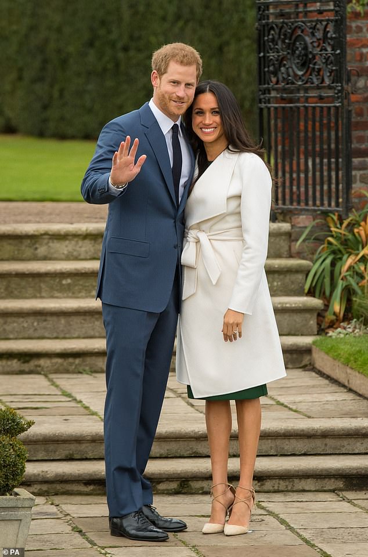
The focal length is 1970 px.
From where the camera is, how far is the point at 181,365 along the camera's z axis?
788 centimetres

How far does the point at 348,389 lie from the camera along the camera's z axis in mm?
11406

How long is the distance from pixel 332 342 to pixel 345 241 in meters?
1.74

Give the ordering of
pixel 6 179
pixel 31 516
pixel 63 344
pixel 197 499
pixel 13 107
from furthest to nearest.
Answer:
pixel 13 107
pixel 6 179
pixel 63 344
pixel 197 499
pixel 31 516

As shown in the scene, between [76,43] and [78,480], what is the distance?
24360mm

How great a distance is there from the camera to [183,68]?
7.29 metres

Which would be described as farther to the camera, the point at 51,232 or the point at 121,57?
the point at 121,57

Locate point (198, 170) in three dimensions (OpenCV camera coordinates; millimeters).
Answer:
(56, -425, 7781)

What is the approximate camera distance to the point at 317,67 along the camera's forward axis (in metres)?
13.6

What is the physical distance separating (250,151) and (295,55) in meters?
6.45

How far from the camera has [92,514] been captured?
8.24 metres

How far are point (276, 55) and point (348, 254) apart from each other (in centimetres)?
159

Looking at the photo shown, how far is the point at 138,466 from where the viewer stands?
25.6 feet

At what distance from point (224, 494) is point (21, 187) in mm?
13550

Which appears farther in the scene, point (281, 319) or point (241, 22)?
point (241, 22)

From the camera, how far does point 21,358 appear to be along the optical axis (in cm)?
1213

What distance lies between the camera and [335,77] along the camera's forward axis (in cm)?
1343

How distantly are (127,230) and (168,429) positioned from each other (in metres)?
2.04

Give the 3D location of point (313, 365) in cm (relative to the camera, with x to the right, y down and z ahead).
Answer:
(82, 55, 1257)

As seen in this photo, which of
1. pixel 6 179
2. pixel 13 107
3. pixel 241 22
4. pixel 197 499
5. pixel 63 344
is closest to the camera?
pixel 197 499

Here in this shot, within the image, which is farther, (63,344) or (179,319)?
(63,344)

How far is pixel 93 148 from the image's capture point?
101ft

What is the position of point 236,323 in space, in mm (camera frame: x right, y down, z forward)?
(199, 170, 7457)
